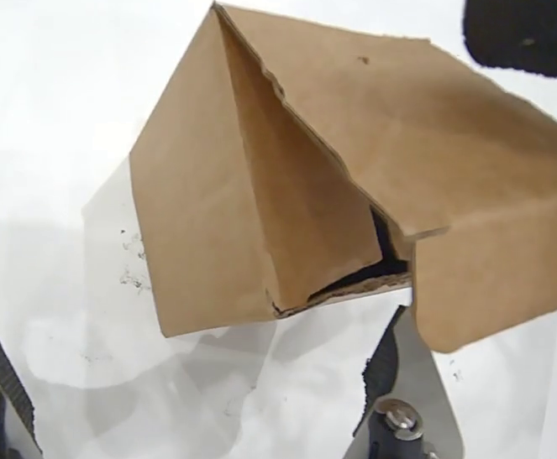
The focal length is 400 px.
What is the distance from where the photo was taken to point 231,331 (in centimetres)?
17.0

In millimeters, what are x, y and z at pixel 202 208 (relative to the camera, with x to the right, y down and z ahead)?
(-21, -6, 115)

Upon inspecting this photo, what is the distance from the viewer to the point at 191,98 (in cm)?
11.8

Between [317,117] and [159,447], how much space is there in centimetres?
12.6

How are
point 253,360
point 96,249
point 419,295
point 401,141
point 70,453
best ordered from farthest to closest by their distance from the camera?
point 253,360
point 96,249
point 70,453
point 401,141
point 419,295

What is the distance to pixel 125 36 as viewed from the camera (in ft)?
0.60

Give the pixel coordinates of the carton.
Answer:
(337, 176)

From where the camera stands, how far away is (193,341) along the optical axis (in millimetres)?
158

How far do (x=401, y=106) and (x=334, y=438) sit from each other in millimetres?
149

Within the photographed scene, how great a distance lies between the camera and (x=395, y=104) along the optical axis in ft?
0.33

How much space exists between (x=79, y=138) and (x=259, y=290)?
111mm

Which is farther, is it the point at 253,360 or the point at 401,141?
the point at 253,360

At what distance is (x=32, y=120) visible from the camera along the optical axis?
0.15 meters

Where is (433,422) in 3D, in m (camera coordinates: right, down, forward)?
(0.033, 0.040, 0.086)

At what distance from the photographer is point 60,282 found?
13.5cm

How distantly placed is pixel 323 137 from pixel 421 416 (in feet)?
0.19

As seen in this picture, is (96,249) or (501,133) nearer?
(501,133)

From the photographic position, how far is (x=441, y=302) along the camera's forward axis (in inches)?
2.71
